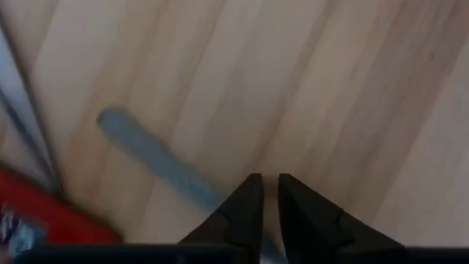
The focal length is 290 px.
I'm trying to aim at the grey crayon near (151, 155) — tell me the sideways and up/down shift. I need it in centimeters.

4.6cm to the left and 1.3cm up, roughly.

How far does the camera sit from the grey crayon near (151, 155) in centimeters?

It's roughly 10.8cm from the lens.

